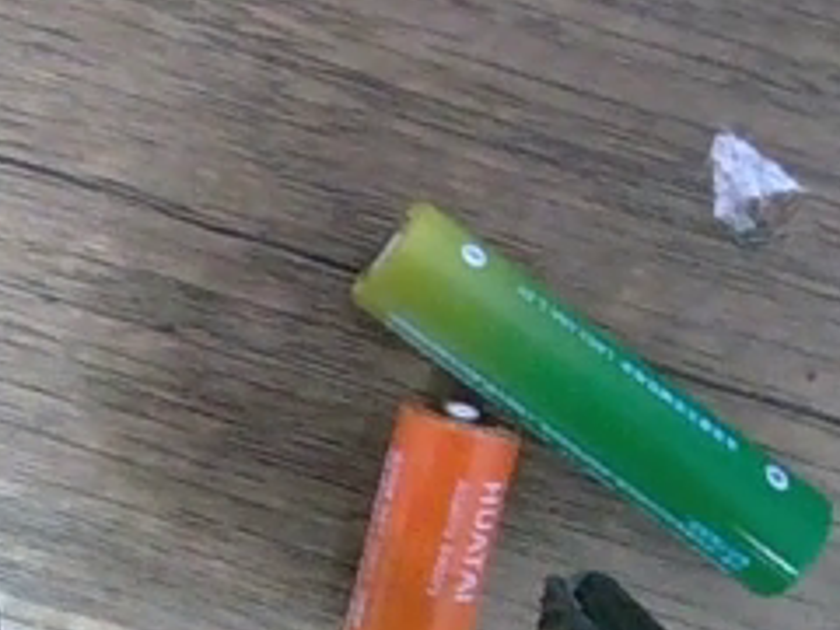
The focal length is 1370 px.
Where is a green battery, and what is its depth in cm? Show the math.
Location: (439, 288)
Edge pixels: (385, 249), (813, 558)
Size in pixels = √((813 − 385)² + (558 − 249)²) = 528 px
Actual size ≈ 4.3 cm
Distance from the camera = focal length × actual size ÷ size in pixels = 1370 × 4.3 ÷ 528 = 11.2 cm
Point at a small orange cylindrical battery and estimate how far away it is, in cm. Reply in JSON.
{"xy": [446, 470], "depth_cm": 11.1}
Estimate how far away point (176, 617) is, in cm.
12.0
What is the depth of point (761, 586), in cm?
11.1
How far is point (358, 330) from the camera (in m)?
0.119
